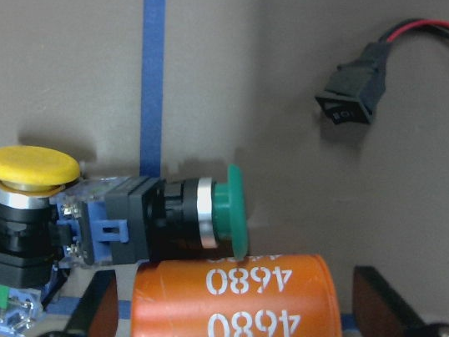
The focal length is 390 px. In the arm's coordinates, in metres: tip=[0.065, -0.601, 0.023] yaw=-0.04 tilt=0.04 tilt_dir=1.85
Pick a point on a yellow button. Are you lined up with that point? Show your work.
Yellow button: pixel (27, 168)
Spot straight below the gripper: (231, 277)
Gap right in the picture: about -0.081 m
Gap up in the picture: about 0.048 m
Picture right, in the arm's axes = (cos(yaw), sin(yaw)) = (cos(-0.04), sin(-0.04)) = (0.999, -0.040)
Picture up, in the arm's axes = (-sin(yaw), cos(yaw)) = (0.040, 0.999)
Move = gap right * picture right + gap up * picture up = -0.081 * (0.999, -0.040) + 0.048 * (0.040, 0.999) = (-0.079, 0.051) m
Target = tip + move = (0.065, -0.601) + (-0.079, 0.051) = (-0.014, -0.550) m
Length of the move = sqrt((-0.079)^2 + 0.051^2) = 0.094 m
Lined up (within 0.02 m)? 0.094 >= 0.02, so no
